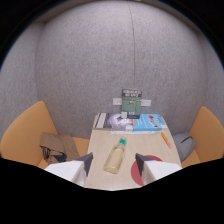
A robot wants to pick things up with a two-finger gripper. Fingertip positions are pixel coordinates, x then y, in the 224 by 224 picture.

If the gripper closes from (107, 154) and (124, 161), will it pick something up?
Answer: Yes

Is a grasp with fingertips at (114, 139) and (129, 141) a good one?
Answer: No

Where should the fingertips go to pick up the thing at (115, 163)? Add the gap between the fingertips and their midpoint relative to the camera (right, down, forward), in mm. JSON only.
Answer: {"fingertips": [[109, 150], [127, 156]], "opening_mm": 90, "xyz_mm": [31, 197, 385]}

